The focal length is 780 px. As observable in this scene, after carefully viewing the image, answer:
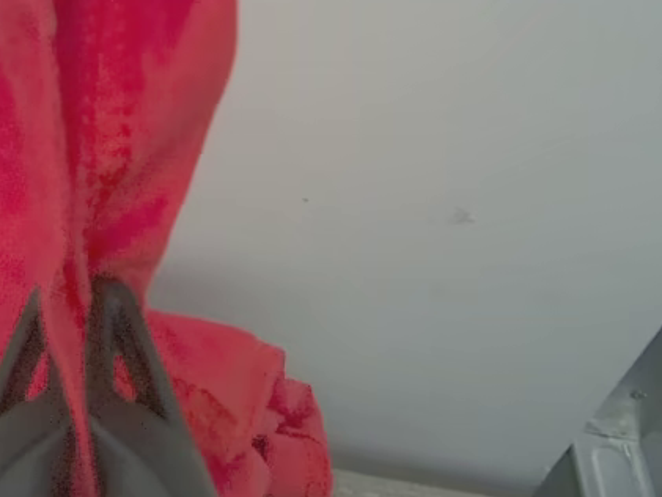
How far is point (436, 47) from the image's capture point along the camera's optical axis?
0.294m

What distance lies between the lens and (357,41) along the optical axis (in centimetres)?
28.9

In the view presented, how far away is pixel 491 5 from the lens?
11.09 inches

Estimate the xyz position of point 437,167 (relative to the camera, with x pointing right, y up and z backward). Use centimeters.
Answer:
(4.1, 3.3, -34.1)

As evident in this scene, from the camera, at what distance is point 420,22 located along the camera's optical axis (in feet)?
0.933

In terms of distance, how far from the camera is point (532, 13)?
28.5 centimetres

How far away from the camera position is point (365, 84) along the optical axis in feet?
1.003

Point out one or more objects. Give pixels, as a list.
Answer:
- metal bracket [642,387]

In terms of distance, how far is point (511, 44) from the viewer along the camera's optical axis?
0.295 m

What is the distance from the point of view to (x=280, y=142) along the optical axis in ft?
1.070
